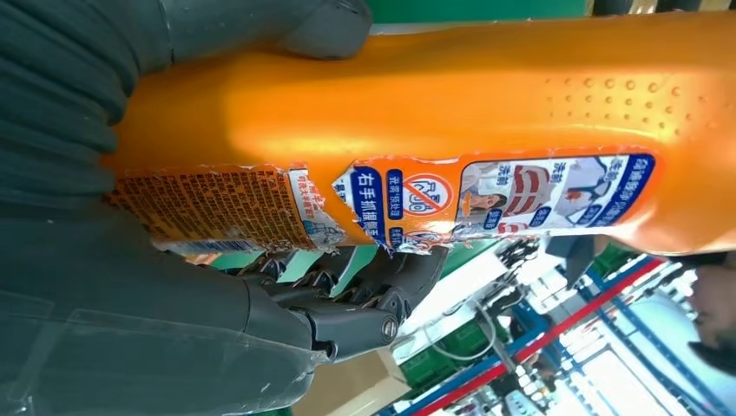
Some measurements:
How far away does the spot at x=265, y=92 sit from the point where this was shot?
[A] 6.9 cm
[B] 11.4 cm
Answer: B
